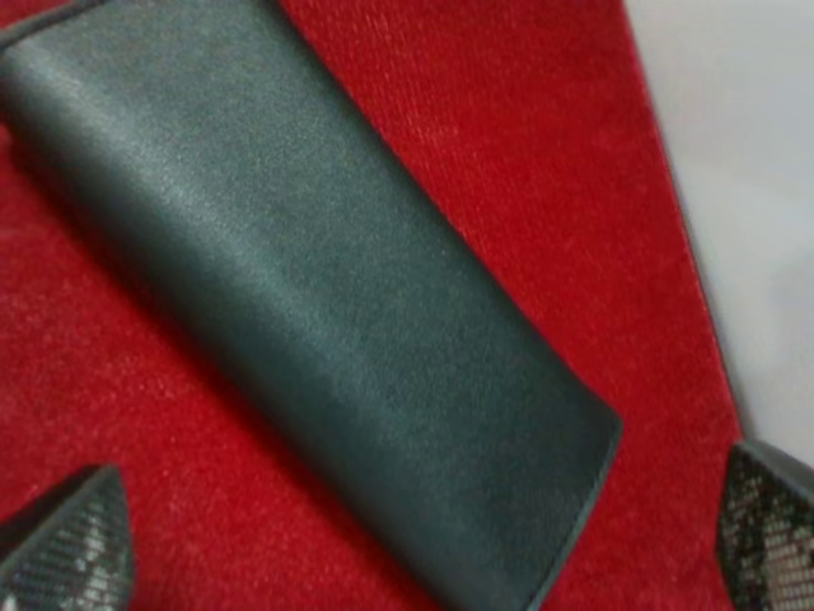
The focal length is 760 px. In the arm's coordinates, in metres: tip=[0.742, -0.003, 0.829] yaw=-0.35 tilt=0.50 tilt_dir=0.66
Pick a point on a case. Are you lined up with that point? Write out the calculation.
Case: at (319, 307)
Going straight down, the gripper lands at: (348, 447)
Offset right in the image ≈ -0.008 m
Offset up in the image ≈ 0.033 m
Image right, in the arm's axes = (cos(yaw), sin(yaw)) = (cos(-0.35), sin(-0.35)) = (0.939, -0.343)
Image up, in the arm's axes = (-sin(yaw), cos(yaw)) = (0.343, 0.939)
Move = offset right × image right + offset up × image up = -0.008 × (0.939, -0.343) + 0.033 × (0.343, 0.939) = (0.004, 0.034) m
Target = tip + move = (0.742, -0.003) + (0.004, 0.034) = (0.746, 0.031) m
Length of the move = √(0.004² + 0.034²) = 0.034 m
Lined up (within 0.02 m)? 0.034 ≥ 0.02, so no
